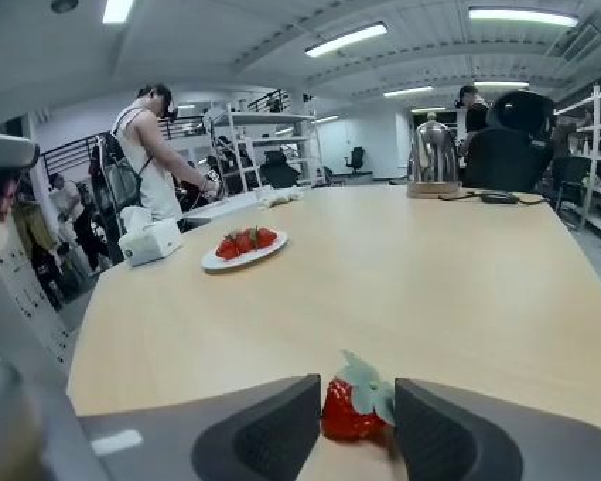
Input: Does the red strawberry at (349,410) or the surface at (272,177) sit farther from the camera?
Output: The surface at (272,177)
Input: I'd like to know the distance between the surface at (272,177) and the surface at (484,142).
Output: Roughly 2004 millimetres
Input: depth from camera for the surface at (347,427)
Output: Roughly 86 millimetres
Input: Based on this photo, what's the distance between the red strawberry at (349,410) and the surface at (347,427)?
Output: Roughly 11 millimetres
